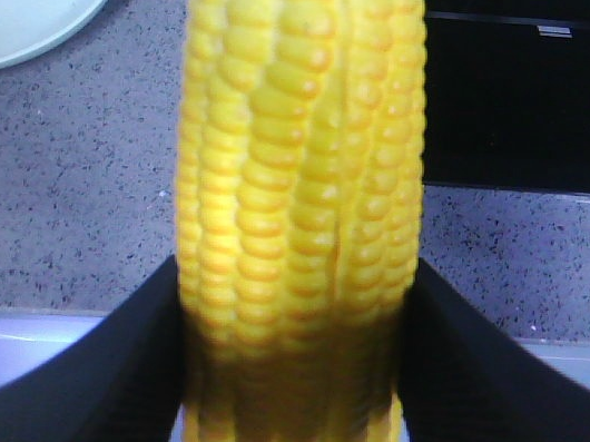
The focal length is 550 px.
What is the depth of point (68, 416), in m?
0.060
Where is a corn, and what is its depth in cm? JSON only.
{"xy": [302, 109], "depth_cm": 8.3}
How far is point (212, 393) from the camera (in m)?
0.094
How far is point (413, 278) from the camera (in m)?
0.101
